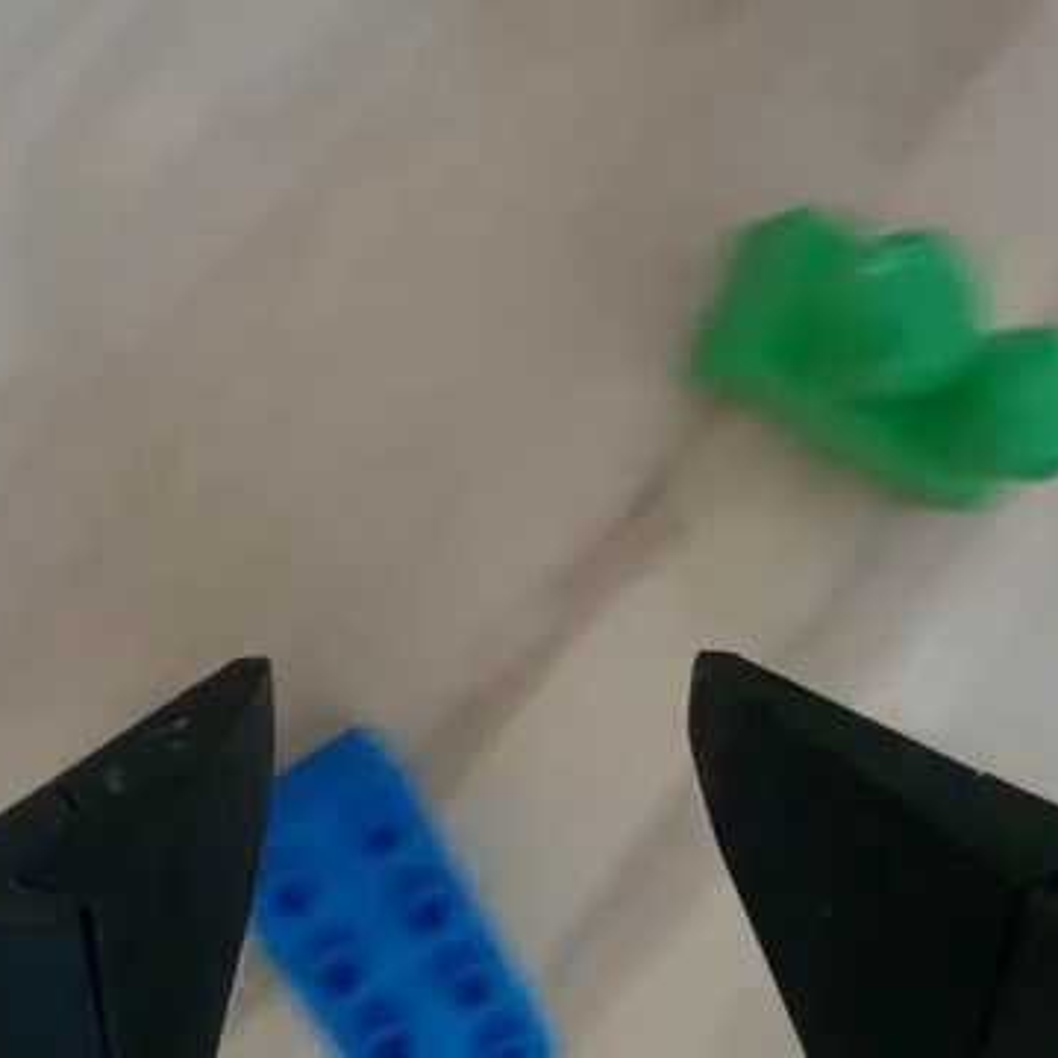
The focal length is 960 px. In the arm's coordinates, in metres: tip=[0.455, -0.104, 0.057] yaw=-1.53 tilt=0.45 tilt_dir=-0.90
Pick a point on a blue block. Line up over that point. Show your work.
Blue block: at (368, 915)
Going straight down, the gripper lands at: (331, 623)
Gap right in the image ≈ 0.000 m
Gap up in the image ≈ -0.045 m
Image right, in the arm's axes = (cos(yaw), sin(yaw)) = (cos(-1.53), sin(-1.53)) = (0.041, -0.999)
Image up, in the arm's axes = (-sin(yaw), cos(yaw)) = (0.999, 0.041)
Move = gap right × image right + gap up × image up = 0.000 × (0.041, -0.999) + (-0.045) × (0.999, 0.041) = (-0.045, -0.002) m
Goal = tip + move = (0.455, -0.104) + (-0.045, -0.002) = (0.410, -0.106) m
Distance to move = √((-0.045)² + (-0.002)²) = 0.045 m
Lined up before the move (within 0.02 m)? 0.045 ≥ 0.02, so no
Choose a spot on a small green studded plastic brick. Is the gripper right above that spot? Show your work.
Small green studded plastic brick: at (950, 407)
Going straight down, the gripper lands at: (331, 623)
Gap right in the image ≈ 0.101 m
Gap up in the image ≈ 0.036 m
Image right, in the arm's axes = (cos(yaw), sin(yaw)) = (cos(-1.53), sin(-1.53)) = (0.041, -0.999)
Image up, in the arm's axes = (-sin(yaw), cos(yaw)) = (0.999, 0.041)
Move = gap right × image right + gap up × image up = 0.101 × (0.041, -0.999) + 0.036 × (0.999, 0.041) = (0.040, -0.099) m
Goal = tip + move = (0.455, -0.104) + (0.040, -0.099) = (0.495, -0.203) m
Distance to move = √(0.040² + (-0.099)²) = 0.107 m
Lined up (within 0.02 m)? 0.107 ≥ 0.02, so no
